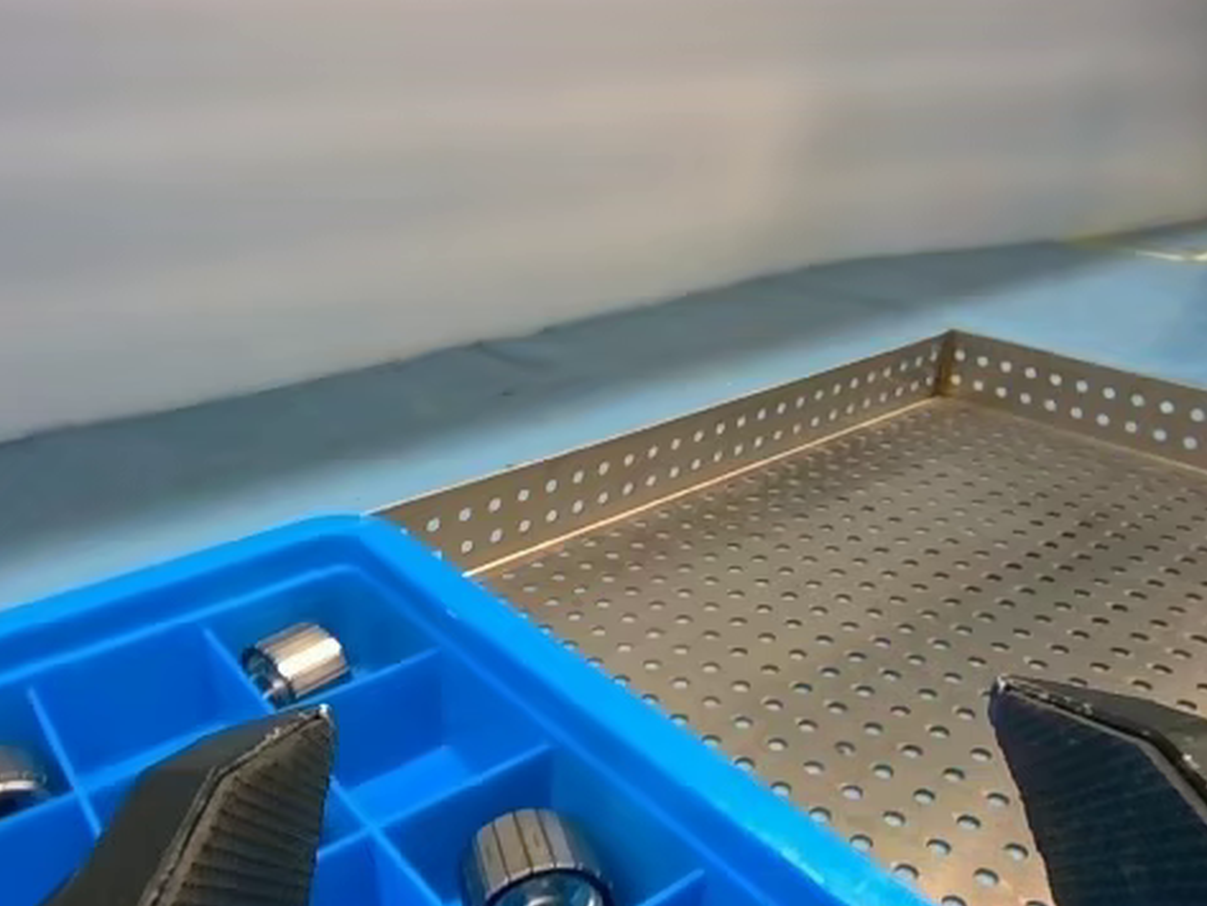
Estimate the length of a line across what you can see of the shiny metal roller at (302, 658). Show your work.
Real size ≈ 2.8 cm
Edges: (254, 683), (338, 640)
Size in the image = √((338 − 254)² + (683 − 640)²) = 94 px
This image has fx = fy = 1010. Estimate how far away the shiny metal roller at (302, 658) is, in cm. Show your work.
Distance = focal length × real size / size in the image = 1010 × 2.8 / 94 = 30.1 cm
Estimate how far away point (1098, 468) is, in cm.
49.8
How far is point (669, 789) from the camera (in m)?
0.221
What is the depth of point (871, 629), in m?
0.373
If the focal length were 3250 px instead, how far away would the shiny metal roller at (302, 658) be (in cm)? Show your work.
Distance = focal length × real size / size in the image = 3250 × 2.8 / 94 = 96.8 cm
